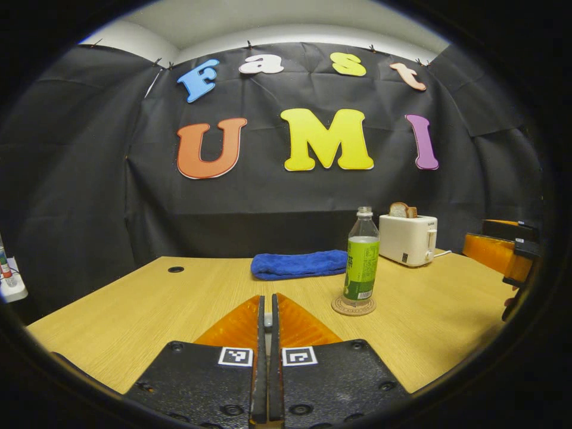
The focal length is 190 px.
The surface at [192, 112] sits 66.9 centimeters from the camera.
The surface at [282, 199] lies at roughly 64.8 centimeters from the camera.
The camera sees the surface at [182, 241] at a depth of 66.3 centimeters.
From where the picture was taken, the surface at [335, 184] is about 64.2 centimeters away.
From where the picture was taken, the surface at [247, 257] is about 66.3 centimeters away.
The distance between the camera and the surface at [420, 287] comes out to 32.4 centimeters.
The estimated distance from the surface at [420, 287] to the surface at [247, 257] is 56.3 centimeters.
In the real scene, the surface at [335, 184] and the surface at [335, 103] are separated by 39.5 centimeters, point to point.
